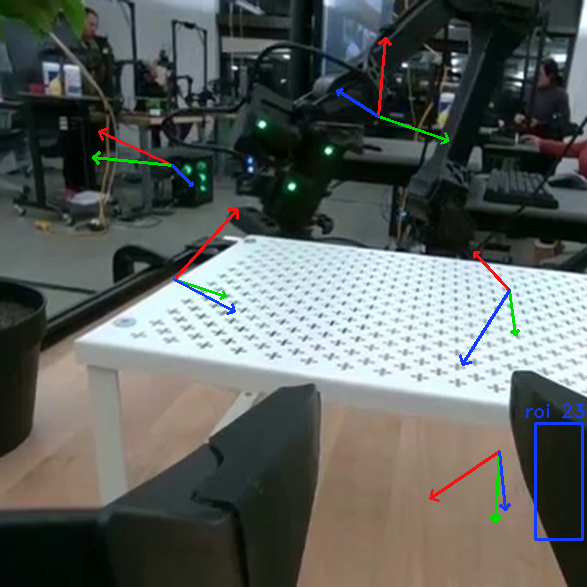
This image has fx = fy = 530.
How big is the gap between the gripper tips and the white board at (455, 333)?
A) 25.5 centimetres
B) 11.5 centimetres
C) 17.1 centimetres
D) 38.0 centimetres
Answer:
C
